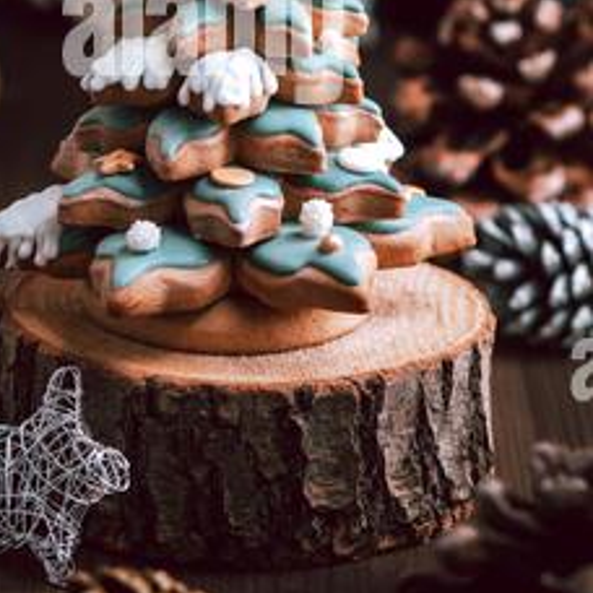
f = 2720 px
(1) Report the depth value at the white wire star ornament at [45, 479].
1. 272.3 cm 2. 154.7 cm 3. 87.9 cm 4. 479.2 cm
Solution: 3
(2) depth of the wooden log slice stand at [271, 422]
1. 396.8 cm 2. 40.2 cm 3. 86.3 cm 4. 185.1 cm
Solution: 3
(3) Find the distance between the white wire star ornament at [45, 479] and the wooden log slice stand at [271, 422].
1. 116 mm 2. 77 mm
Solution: 2
